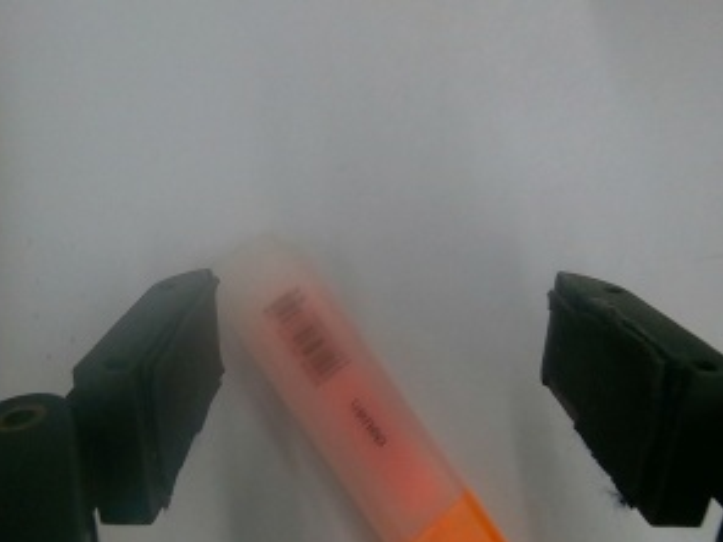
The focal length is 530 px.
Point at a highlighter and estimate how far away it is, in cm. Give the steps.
Position in the image: (335, 389)
Opposite edges: (326, 458), (404, 403)
Span in the image = √((404 - 326)² + (458 - 403)²) = 95 px
True span ≈ 2.4 cm
Depth = focal length · true span / span in the image = 530 · 2.4 / 95 = 13.4 cm
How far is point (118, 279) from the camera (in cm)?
14.0
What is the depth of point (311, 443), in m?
0.140
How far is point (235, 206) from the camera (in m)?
0.150
